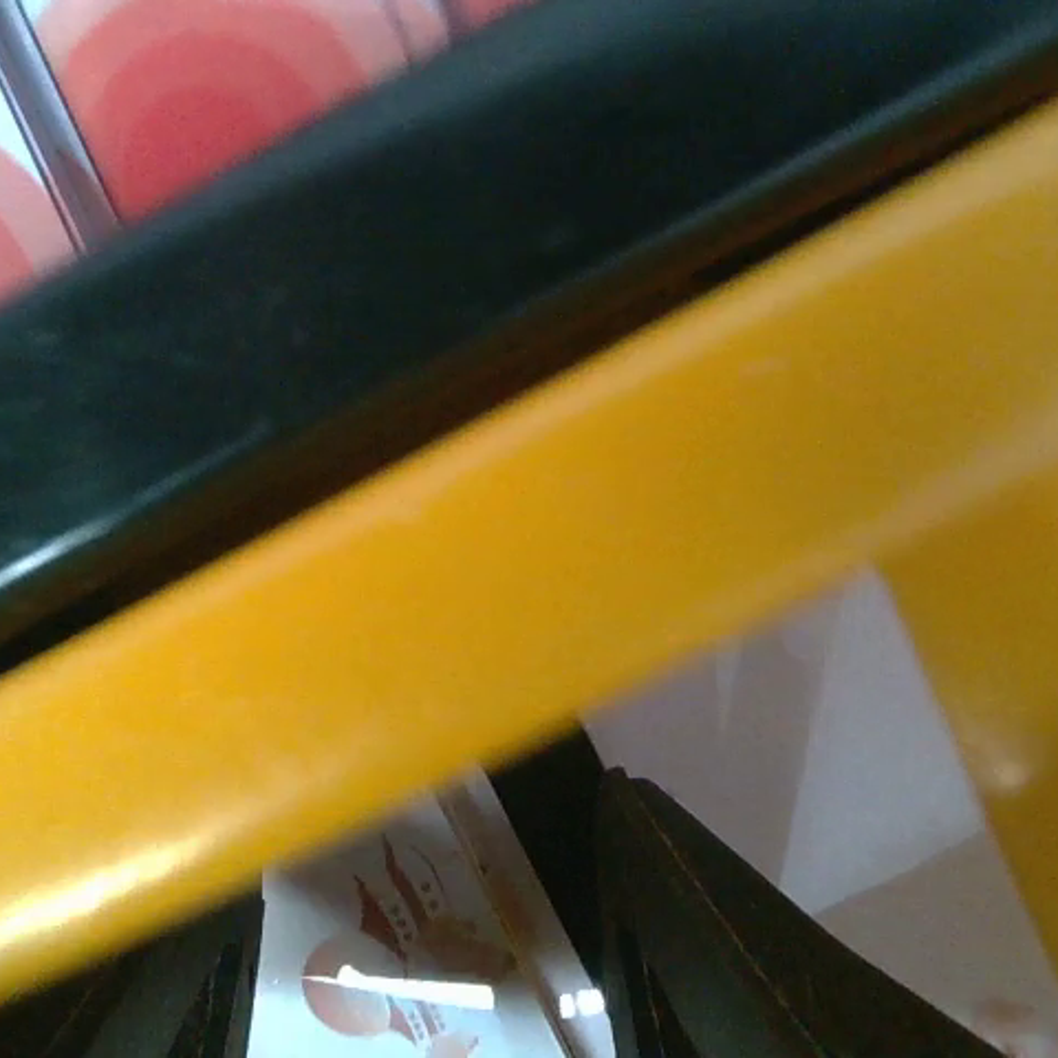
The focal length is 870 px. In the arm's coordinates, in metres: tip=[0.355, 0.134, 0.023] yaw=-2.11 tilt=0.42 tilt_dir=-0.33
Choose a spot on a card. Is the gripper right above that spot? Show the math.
Card: at (389, 940)
Going straight down, the gripper lands at: (434, 804)
Error right in the picture ≈ -0.006 m
Error up in the picture ≈ -0.017 m
Picture right, in the arm's axes = (cos(yaw), sin(yaw)) = (cos(-2.11), sin(-2.11)) = (-0.513, -0.858)
Picture up, in the arm's axes = (-sin(yaw), cos(yaw)) = (0.858, -0.513)
Move = error right × picture right + error up × picture up = -0.006 × (-0.513, -0.858) + (-0.017) × (0.858, -0.513) = (-0.012, 0.014) m
Target = tip + move = (0.355, 0.134) + (-0.012, 0.014) = (0.343, 0.148) m
Length of the move = √((-0.012)² + 0.014²) = 0.018 m
Lined up (within 0.02 m)? 0.018 < 0.02, so yes
